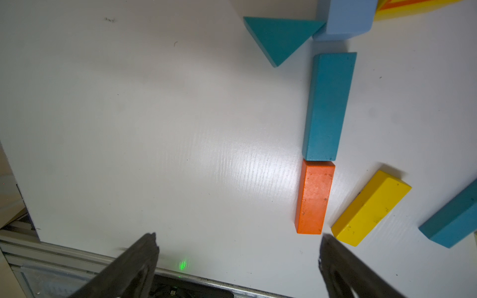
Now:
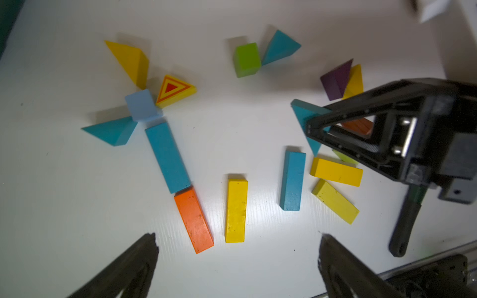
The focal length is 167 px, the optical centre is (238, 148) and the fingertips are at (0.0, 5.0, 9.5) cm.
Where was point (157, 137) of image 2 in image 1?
[330, 75]
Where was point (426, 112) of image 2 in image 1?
out of view
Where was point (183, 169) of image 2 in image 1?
[337, 138]
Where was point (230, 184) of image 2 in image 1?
[387, 181]
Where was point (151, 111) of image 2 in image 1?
[364, 25]
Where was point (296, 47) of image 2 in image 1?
out of view
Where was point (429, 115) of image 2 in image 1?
out of view
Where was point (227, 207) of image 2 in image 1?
[360, 203]
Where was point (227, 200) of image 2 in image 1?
[363, 195]
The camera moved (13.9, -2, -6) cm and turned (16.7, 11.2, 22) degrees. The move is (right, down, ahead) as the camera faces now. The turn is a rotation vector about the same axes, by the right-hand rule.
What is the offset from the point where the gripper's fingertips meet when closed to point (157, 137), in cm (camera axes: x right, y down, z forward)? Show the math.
Same point in image 1: (330, 75)
Lens distortion: small
Corrected for the turn = (330, 75) rotated by (-16.7, -11.2, -22) degrees = (266, 111)
Parallax in x = 266 − 157 = 109 px
Pixels from centre = 266 − 238 = 28 px
Depth = (focal length × move right − pixels from centre × move ahead) ÷ parallax = (167 × 13.9 − 28 × (-6)) ÷ 109 = (2321.3 − (-168)) ÷ 109 = 2489.3 ÷ 109 = 22.8 cm
Right of the camera = (x − centre x) × depth ÷ focal length = (157 − 238) × 22.8 ÷ 167 = -11.1 cm
Down from the camera = (y − centre y) × depth ÷ focal length = (137 − 148) × 22.8 ÷ 167 = -1.5 cm
Offset = (right, down, depth) − fingertips = (-11.1, -1.5, 22.8) − (0.0, 5.0, 9.5) = (-11.1, -6.5, 13.3) cm
If I closed now, would that point be between the fingertips? no
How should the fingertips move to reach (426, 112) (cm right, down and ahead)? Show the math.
Same point in image 1: out of view, so can't triangulate
Estimated depth ≈ 11.3 cm
Right of the camera ≈ 12.8 cm
Down from the camera ≈ -2.3 cm
Offset = (right, down, depth) − fingertips = (12.8, -2.3, 11.3) − (0.0, 5.0, 9.5) = (12.8, -7.3, 1.8) cm
If I closed now, would that point be between the fingertips? no
